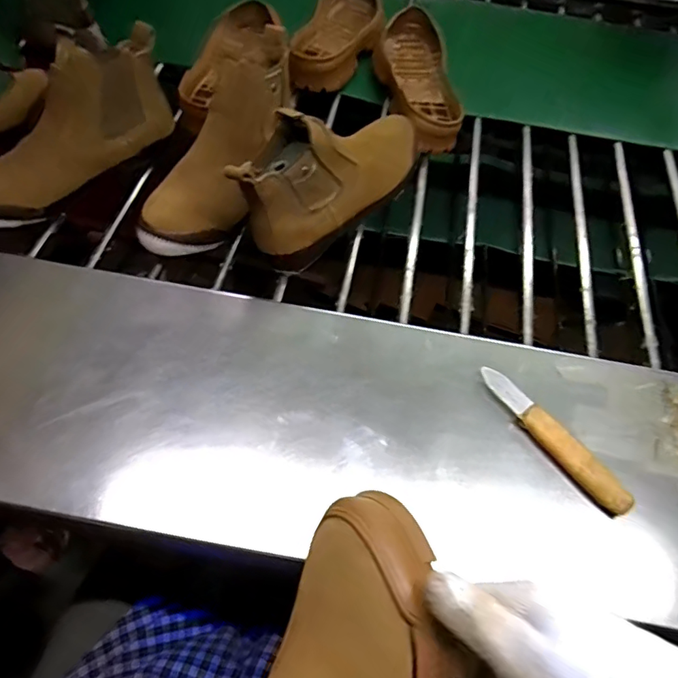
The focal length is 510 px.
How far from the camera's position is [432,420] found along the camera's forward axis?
46.6 centimetres

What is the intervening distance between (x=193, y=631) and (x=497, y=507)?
0.331m

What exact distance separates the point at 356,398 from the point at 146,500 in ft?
0.646

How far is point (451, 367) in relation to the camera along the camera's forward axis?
495mm

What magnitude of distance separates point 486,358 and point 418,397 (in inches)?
3.25

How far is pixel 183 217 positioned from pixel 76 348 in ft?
0.610

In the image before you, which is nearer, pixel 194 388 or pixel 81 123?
pixel 194 388

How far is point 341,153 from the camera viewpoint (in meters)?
0.540

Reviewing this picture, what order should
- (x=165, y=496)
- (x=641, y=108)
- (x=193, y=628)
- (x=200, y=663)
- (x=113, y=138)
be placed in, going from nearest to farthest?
(x=165, y=496) < (x=200, y=663) < (x=193, y=628) < (x=113, y=138) < (x=641, y=108)

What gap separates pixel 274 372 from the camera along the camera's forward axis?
18.94 inches

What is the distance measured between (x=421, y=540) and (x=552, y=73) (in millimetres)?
826

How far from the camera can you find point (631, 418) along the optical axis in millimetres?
480

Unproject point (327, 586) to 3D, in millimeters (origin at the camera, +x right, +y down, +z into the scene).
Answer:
(-7, 154, 316)

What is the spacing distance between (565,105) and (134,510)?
82.0cm

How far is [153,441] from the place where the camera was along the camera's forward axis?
43.3cm

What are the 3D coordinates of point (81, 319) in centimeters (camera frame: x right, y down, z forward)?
(-24.8, -1.9, 48.8)

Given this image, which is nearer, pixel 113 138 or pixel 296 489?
pixel 296 489

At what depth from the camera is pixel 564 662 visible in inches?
9.77

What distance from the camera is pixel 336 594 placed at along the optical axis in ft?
1.007

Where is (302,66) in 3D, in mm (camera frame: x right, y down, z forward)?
(-54, -406, 753)

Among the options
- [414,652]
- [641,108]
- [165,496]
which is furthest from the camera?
[641,108]

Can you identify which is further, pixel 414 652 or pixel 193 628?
pixel 193 628

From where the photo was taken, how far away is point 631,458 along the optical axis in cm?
46.0
